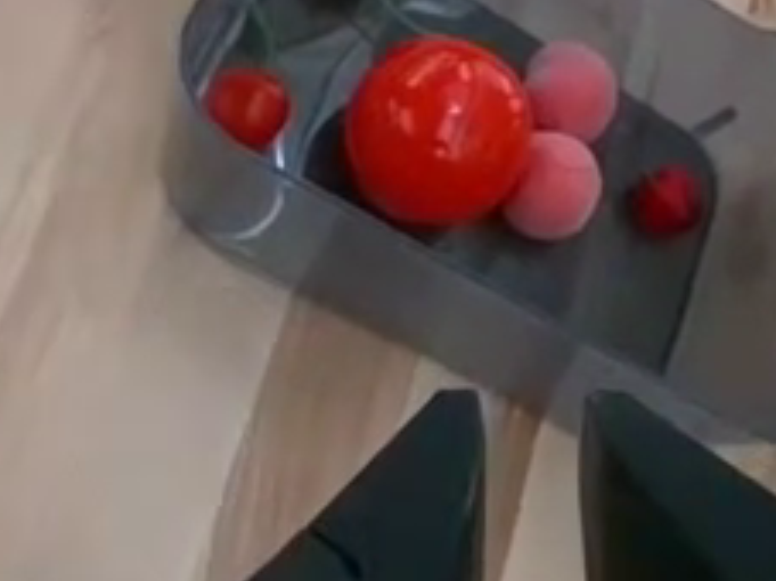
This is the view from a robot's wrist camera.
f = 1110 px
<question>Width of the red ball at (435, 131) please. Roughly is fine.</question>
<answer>Close to 5cm.</answer>
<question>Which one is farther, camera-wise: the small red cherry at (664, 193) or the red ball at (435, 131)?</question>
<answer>The small red cherry lies farther out.</answer>
